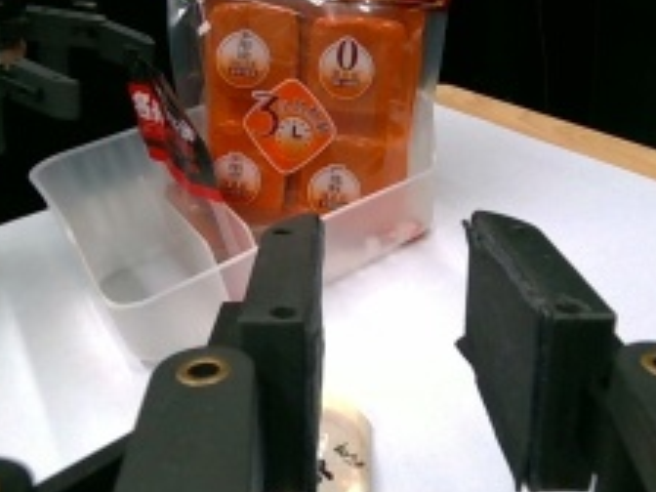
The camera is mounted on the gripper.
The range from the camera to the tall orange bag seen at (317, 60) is 397 millimeters.
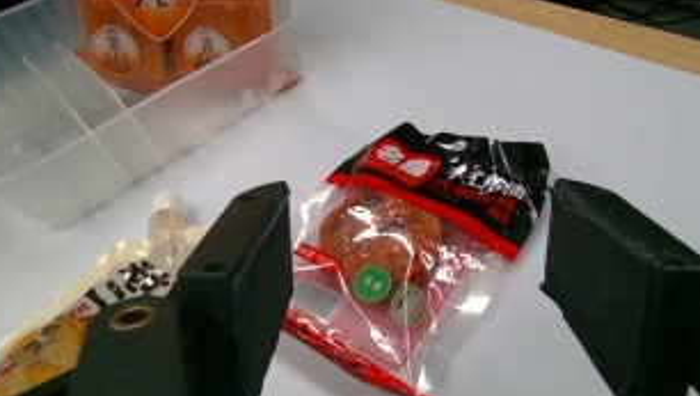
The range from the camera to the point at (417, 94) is 350 millimeters.
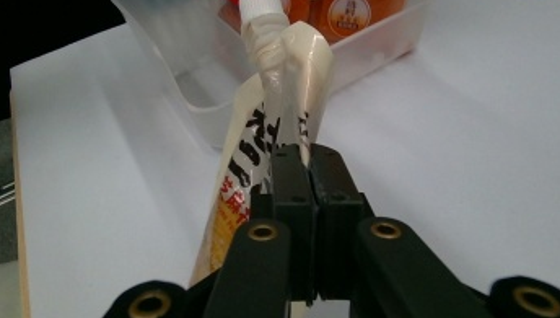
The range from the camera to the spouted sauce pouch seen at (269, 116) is 145 millimeters.
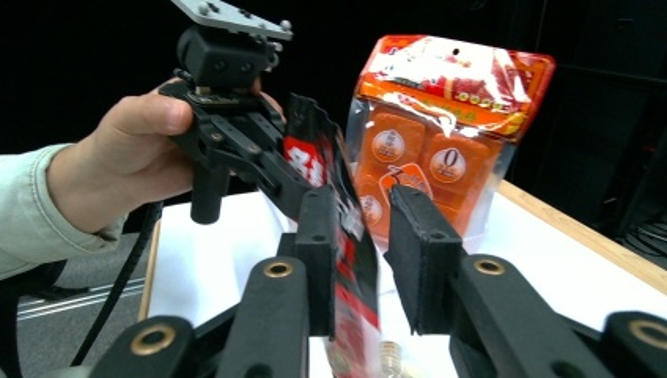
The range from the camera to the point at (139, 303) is 1232 millimeters.
